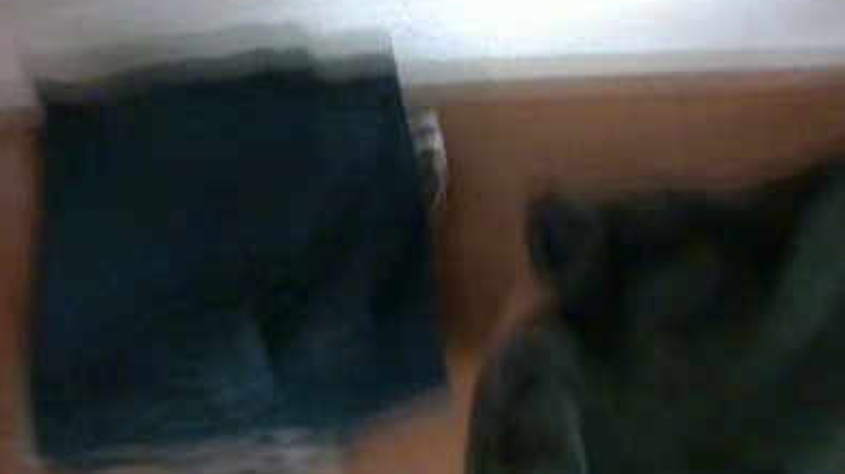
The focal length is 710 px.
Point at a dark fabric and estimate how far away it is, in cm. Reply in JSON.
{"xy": [235, 323], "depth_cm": 40.5}
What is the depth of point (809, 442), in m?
0.389
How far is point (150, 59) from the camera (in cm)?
53.0
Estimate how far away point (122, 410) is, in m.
0.418
